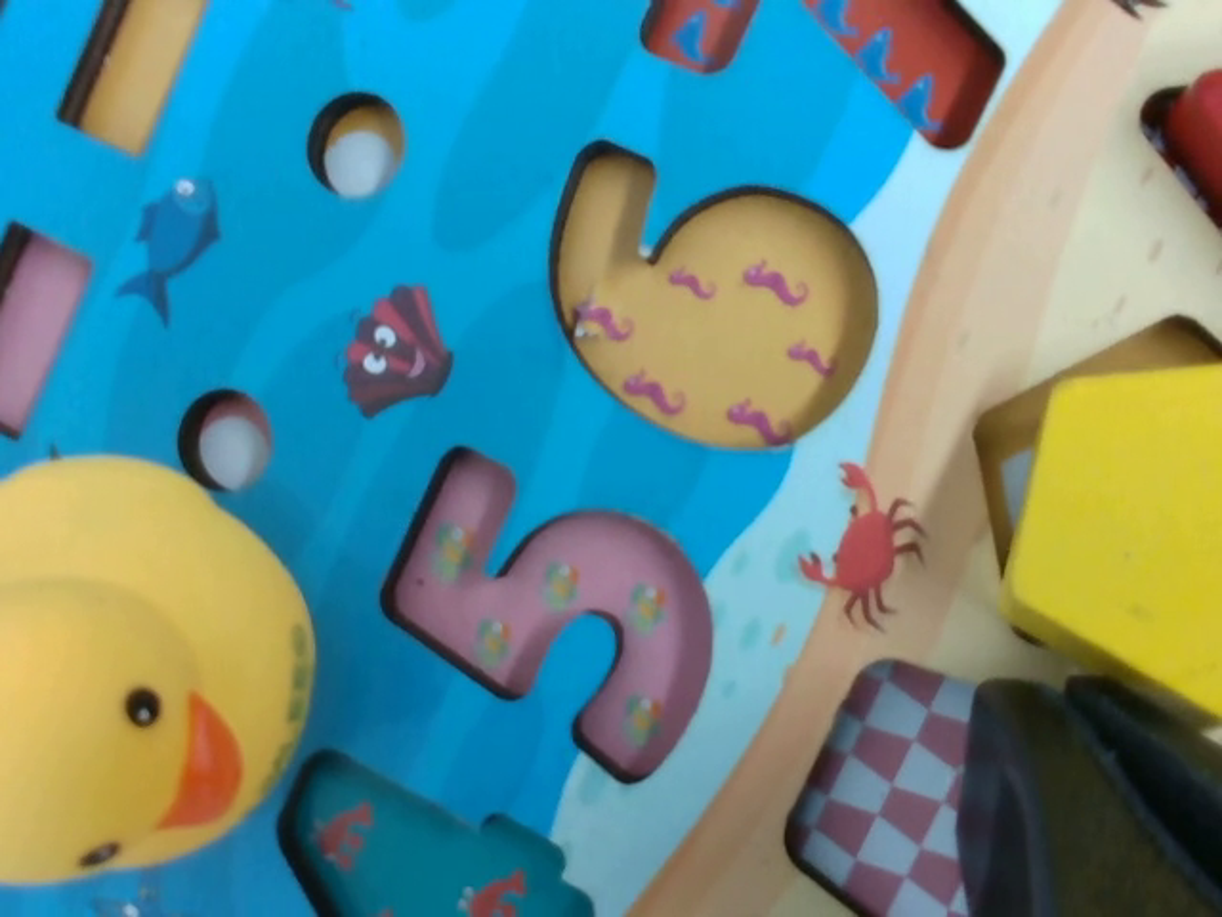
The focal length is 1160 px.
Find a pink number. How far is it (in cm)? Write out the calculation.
Position in the image: (604, 564)
Edges: (501, 694), (623, 514)
Size in pixels = sqrt((623 - 501)^2 + (694 - 514)^2) = 217 px
Actual size: about 2.3 cm
Depth = focal length * actual size / size in pixels = 1160 * 2.3 / 217 = 12.3 cm
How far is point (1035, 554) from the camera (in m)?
0.098
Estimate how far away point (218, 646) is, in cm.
10.3
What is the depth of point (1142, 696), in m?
0.103
